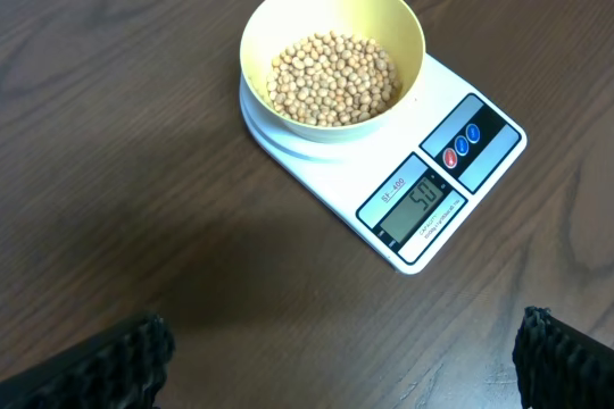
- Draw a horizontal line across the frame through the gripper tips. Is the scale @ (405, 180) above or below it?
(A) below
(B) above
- B
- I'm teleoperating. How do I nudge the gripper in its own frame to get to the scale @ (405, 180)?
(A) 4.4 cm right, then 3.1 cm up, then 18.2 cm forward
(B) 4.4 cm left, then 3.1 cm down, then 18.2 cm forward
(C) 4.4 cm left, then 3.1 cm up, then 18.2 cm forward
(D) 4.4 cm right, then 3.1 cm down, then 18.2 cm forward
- D
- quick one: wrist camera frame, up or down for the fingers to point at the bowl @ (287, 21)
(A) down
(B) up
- B
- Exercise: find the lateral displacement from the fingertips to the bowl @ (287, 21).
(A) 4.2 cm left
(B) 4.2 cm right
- A
